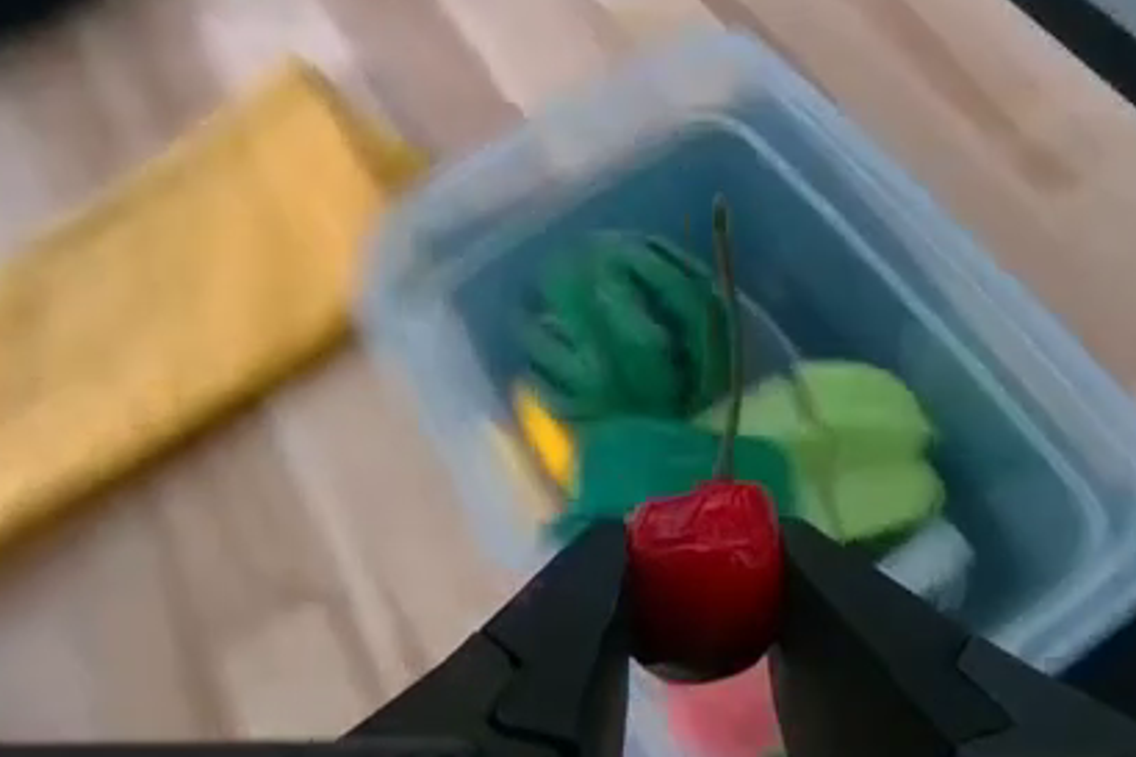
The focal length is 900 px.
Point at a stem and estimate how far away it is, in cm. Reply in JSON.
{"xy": [719, 206], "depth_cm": 26.8}
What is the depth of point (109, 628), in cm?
28.8
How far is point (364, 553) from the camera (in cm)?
28.7
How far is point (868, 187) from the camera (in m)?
0.210
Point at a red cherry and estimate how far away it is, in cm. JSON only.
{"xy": [707, 550], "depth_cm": 9.3}
